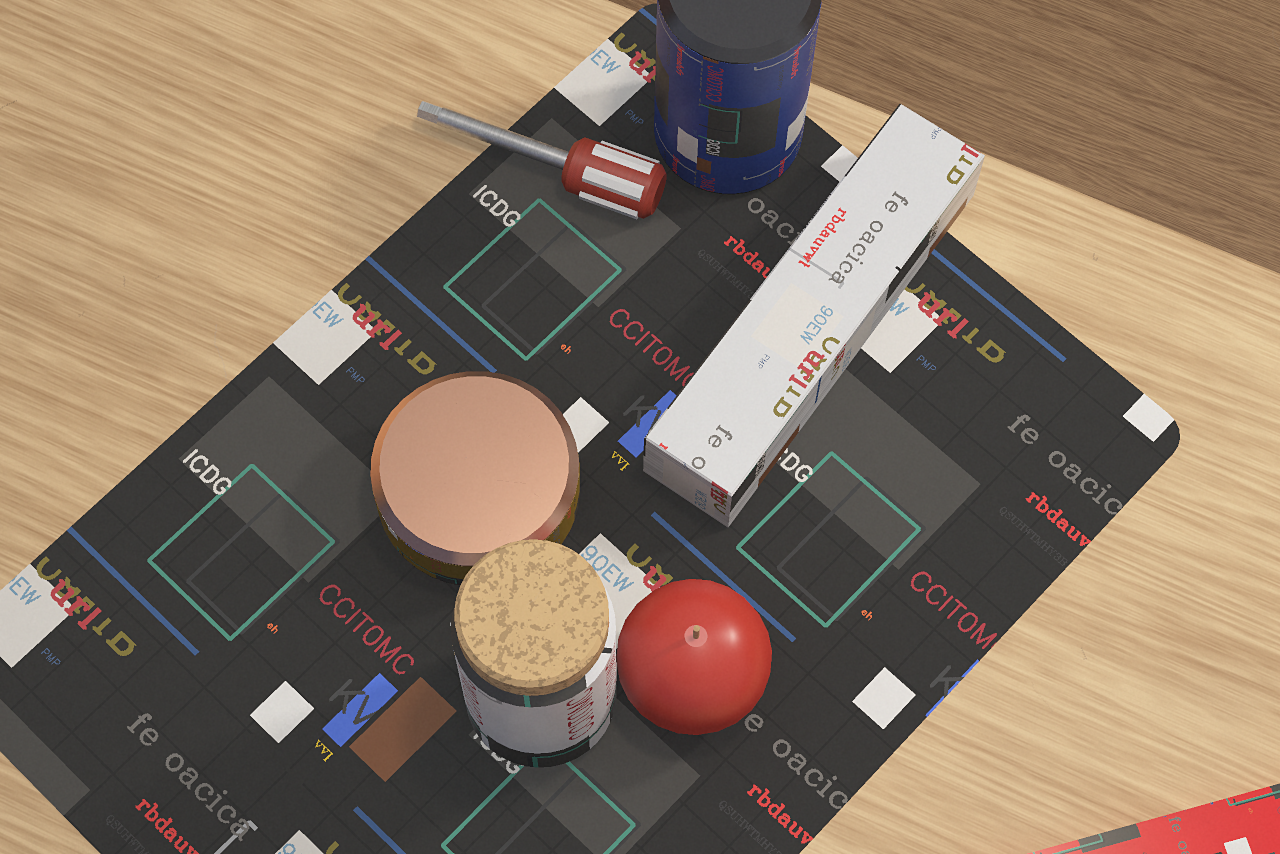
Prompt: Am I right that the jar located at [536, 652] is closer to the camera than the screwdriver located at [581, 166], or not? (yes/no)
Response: Yes.

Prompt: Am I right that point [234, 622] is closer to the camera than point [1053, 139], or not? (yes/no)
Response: Yes.

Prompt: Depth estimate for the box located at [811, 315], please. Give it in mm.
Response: About 1031 mm.

